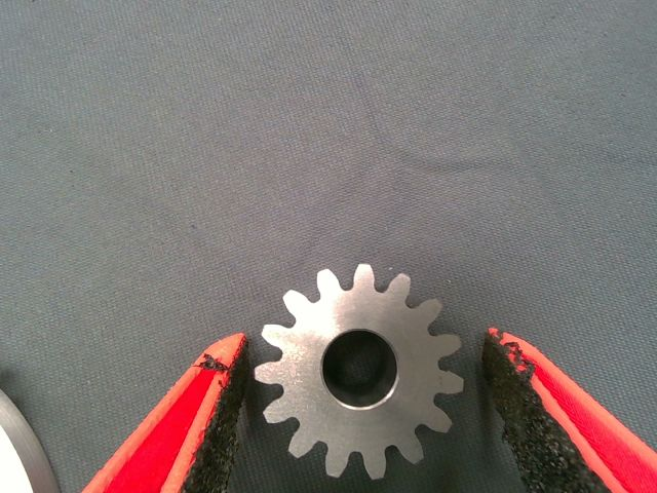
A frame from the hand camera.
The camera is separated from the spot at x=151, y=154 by 113 mm.
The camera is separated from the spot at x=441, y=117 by 115 mm.
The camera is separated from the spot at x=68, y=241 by 110 mm.
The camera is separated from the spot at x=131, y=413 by 104 mm.
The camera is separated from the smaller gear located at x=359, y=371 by 104 mm.
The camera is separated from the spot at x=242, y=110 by 115 mm.
